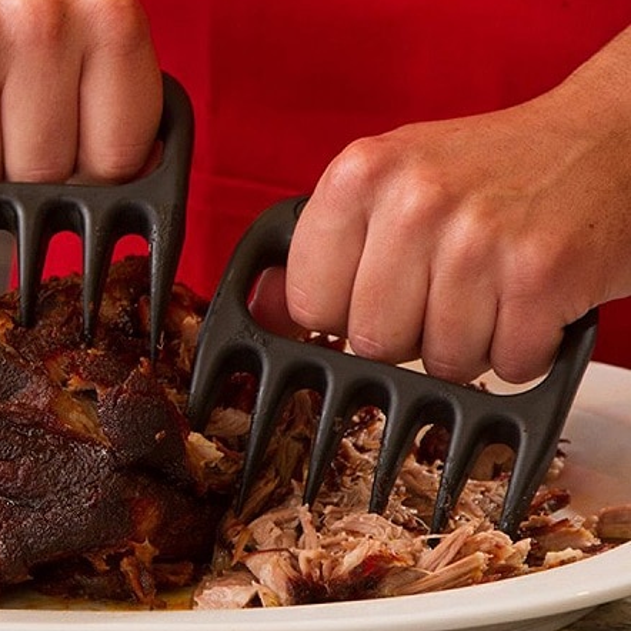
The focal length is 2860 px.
**I'm about to grab the black meat shredding claw at (376, 389). How wide is it?**
about 11.0 centimeters

**What's the range from the camera to the black meat shredding claw at (376, 389)?**
about 84.5 centimeters

